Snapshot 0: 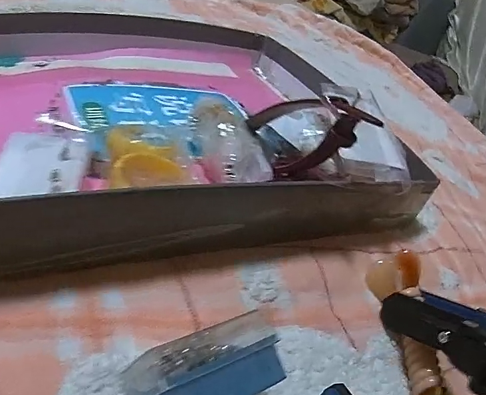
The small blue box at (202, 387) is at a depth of 4.1 inches.
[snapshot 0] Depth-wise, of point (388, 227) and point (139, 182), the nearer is point (139, 182).
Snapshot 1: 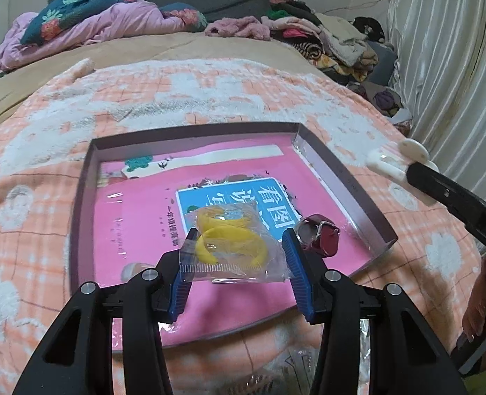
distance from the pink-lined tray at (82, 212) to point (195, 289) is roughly 4.9 inches
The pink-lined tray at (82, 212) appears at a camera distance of 6.2 inches.
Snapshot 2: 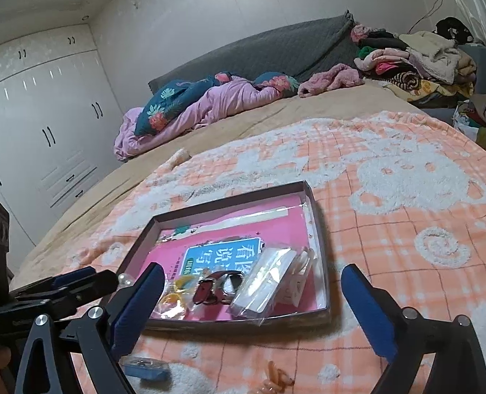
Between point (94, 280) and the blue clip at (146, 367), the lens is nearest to point (94, 280).
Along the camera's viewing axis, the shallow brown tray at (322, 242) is 8.9 inches out.
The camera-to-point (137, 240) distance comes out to 14.5 inches.
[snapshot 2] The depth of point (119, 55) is 83.7 inches.
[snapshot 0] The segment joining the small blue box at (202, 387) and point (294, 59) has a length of 12.6 inches.
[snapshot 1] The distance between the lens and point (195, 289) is 6.5 inches.
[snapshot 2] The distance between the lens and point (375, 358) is 4.9 inches.
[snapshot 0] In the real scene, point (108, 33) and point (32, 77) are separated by 3.4 inches, point to point.
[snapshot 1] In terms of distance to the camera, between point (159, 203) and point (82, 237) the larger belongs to point (159, 203).
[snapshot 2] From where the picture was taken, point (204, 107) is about 57.0 inches away.
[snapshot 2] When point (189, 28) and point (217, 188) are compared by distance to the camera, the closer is point (217, 188).
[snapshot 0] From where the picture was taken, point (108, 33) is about 12.1 inches away.
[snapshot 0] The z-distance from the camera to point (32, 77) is 9.8 inches.
